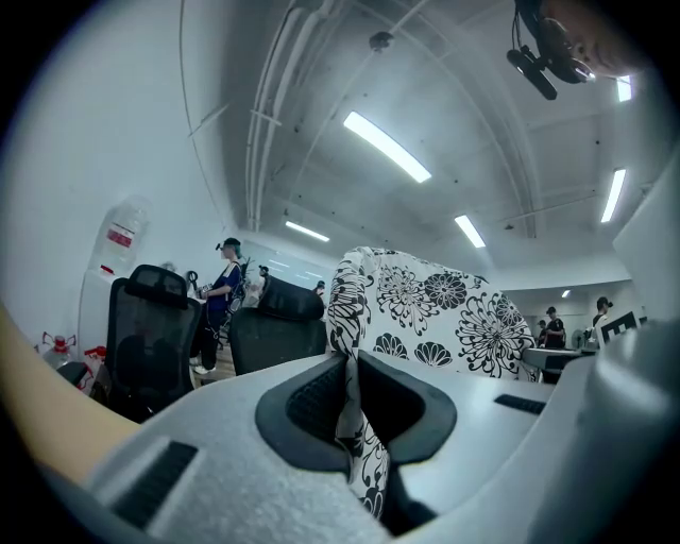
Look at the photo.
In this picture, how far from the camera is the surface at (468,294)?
about 0.249 m
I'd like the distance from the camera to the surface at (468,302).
about 0.241 m
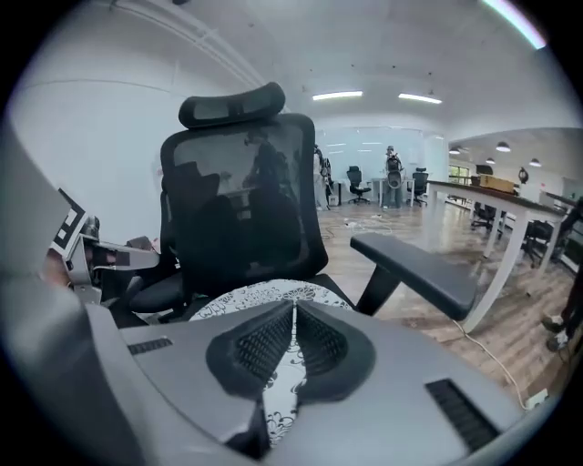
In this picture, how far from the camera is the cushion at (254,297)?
about 0.346 m
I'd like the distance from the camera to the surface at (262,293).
about 0.357 m
